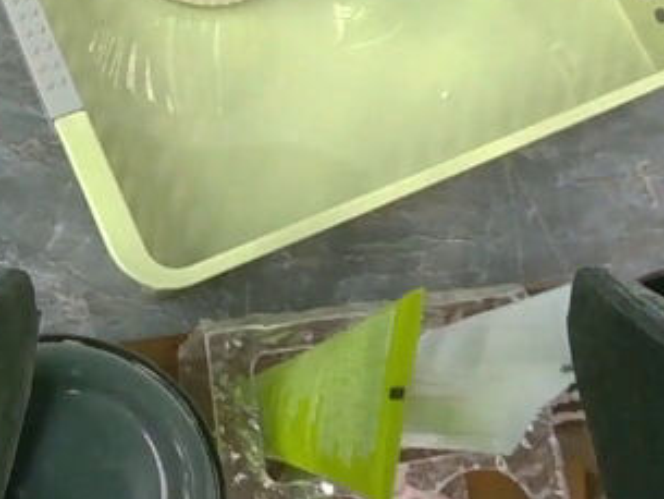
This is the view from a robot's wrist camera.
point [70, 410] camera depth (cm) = 31.8
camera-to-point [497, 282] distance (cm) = 41.1
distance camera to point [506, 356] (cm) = 20.9
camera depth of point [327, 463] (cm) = 23.4
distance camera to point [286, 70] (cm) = 40.3
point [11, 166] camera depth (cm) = 36.8
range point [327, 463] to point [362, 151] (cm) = 19.5
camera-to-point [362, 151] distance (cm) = 40.4
